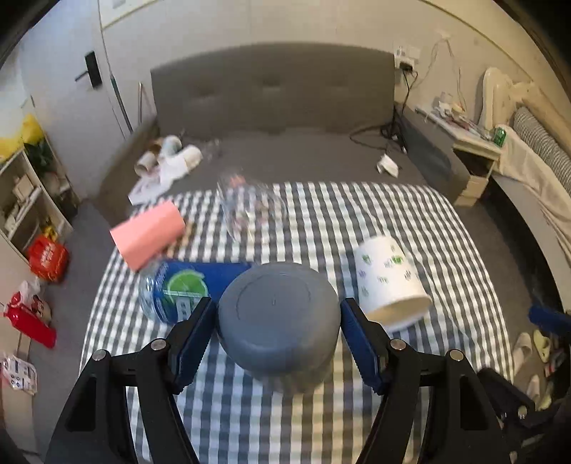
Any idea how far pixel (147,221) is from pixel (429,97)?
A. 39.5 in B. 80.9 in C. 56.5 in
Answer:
C
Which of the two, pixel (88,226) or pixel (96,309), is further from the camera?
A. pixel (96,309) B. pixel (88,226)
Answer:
B
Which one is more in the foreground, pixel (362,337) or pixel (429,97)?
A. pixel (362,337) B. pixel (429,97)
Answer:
A
